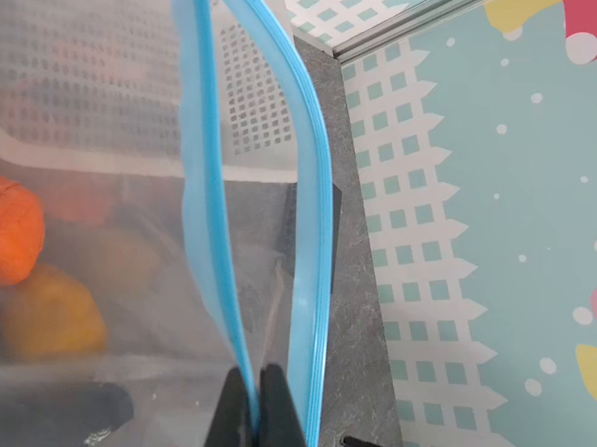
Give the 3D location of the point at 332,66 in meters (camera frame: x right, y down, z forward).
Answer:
(0.064, -0.288, 0.817)

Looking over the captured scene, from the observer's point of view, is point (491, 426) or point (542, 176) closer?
point (542, 176)

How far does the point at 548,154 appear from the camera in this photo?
69.2 centimetres

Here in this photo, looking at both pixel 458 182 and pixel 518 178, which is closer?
pixel 518 178

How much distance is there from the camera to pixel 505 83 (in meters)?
0.723

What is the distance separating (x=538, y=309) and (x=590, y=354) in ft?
0.244

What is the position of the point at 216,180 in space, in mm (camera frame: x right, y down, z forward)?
(-15, -7, 74)

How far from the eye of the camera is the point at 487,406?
29.53 inches

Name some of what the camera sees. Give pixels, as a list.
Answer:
- blue zipper (198, 73)

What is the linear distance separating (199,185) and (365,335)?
2.297 ft

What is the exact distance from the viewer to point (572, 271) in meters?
0.679

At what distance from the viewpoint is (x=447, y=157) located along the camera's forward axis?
30.70 inches

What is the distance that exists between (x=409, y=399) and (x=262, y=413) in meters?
0.796

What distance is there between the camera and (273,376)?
9.3cm

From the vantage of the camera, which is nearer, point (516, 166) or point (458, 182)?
point (516, 166)

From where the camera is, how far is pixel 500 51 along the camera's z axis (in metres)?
0.726

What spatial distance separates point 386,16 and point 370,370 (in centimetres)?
58.2

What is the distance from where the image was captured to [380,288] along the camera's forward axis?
85.4 cm
